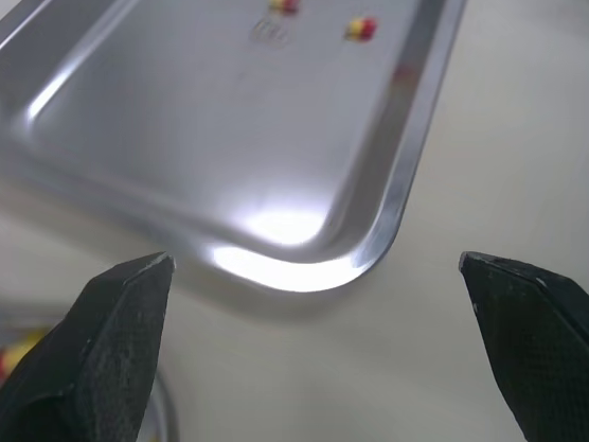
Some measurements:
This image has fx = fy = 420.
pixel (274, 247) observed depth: 191 millimeters.
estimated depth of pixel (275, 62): 244 millimeters.
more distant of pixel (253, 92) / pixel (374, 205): Pixel (253, 92).
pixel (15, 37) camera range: 205 millimeters.
